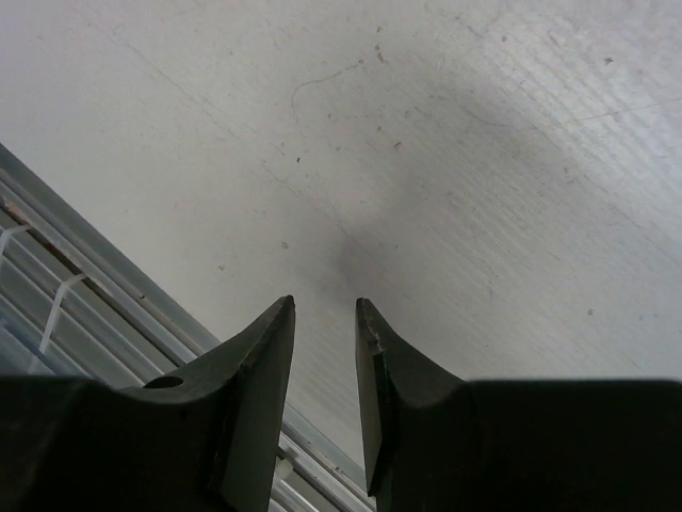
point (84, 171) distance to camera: 21.0cm
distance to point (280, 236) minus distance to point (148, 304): -5.7cm
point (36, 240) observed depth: 25.5cm
